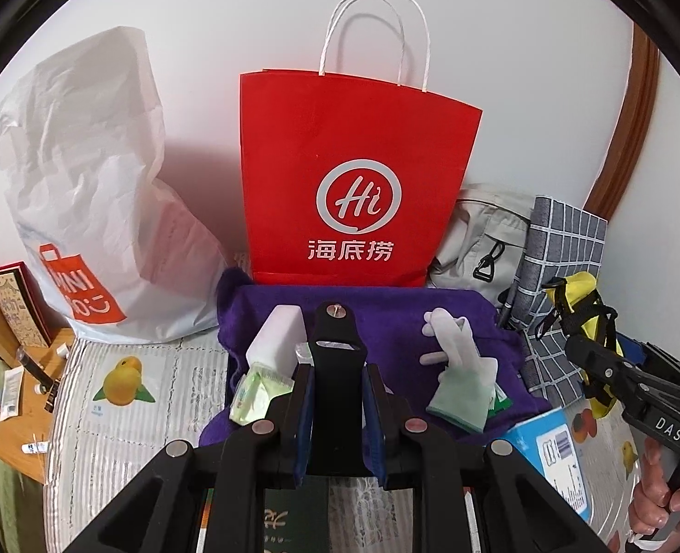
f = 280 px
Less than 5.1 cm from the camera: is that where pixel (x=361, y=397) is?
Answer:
no
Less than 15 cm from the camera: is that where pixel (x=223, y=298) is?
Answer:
no
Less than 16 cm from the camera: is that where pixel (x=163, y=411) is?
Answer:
no
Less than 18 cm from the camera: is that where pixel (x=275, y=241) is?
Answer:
no
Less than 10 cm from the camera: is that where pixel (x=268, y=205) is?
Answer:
no
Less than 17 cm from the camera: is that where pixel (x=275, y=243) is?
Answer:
no
